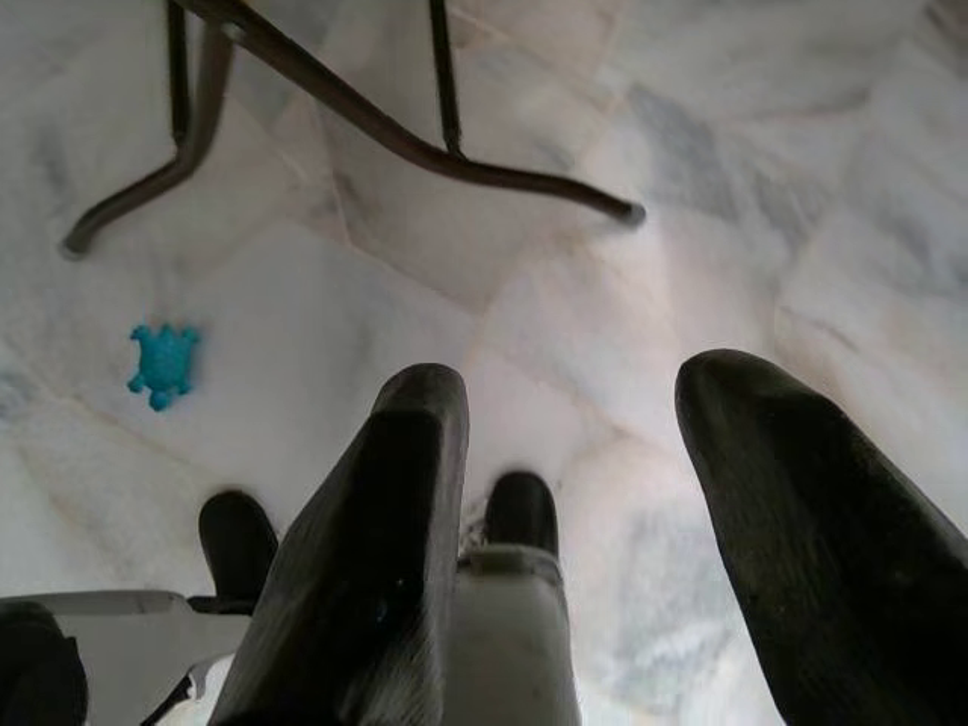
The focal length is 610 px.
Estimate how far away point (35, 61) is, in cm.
77.4
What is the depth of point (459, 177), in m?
0.55
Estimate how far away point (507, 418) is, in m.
0.66
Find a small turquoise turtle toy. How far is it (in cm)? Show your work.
Location: (167, 351)
Opposite edges: (160, 410), (165, 324)
Size in the image = √((165 - 160)² + (410 - 324)²) = 86 px
Physical size ≈ 9.3 cm
Distance = focal length × physical size / size in the image = 610 × 9.3 / 86 = 66.0 cm
